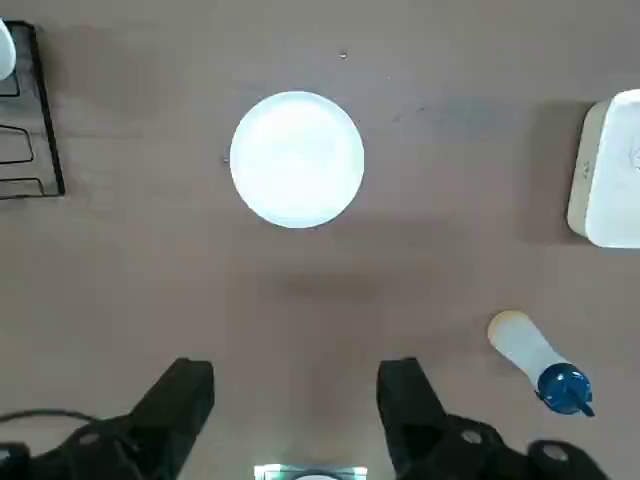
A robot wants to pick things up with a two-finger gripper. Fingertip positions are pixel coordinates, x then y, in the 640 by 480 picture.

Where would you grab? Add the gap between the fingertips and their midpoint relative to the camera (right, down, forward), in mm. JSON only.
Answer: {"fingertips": [[534, 405], [586, 364]], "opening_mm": 79, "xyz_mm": [289, 172, 467]}

